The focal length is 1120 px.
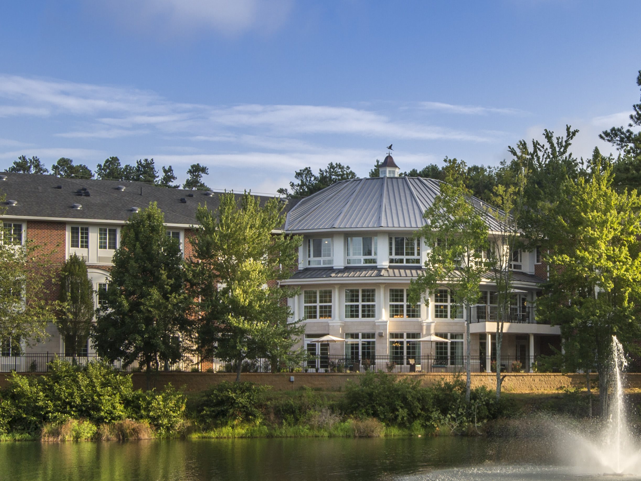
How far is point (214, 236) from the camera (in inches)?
2090

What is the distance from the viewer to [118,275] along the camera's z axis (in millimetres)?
51843

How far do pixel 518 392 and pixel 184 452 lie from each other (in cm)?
1865

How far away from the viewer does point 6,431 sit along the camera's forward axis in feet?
139

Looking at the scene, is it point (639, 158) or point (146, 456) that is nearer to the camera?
point (146, 456)

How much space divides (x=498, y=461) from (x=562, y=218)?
57.4 ft

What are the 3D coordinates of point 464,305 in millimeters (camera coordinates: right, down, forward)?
(6816, 3064, 52597)

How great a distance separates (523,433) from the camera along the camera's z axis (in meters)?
43.0

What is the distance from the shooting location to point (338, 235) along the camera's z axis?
2524 inches

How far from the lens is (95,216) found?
61850mm

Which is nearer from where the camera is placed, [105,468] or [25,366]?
[105,468]

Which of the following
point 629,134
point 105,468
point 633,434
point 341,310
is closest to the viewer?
point 105,468

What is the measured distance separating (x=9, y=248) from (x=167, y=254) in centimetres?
692

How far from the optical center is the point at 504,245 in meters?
53.8

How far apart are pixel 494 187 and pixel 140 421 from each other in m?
20.5

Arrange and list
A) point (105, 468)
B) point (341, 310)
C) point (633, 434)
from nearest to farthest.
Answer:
point (105, 468), point (633, 434), point (341, 310)

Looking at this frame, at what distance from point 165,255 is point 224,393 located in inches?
386

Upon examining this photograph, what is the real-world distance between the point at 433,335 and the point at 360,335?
4.68 m

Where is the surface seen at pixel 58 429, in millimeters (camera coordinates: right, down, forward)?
(-9686, 7044, 42086)

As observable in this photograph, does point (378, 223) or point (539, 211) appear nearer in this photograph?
point (539, 211)

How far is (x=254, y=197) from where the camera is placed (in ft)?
190

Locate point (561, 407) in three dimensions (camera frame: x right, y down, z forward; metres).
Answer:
(10.25, 7.09, 46.71)

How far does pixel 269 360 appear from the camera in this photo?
2113 inches
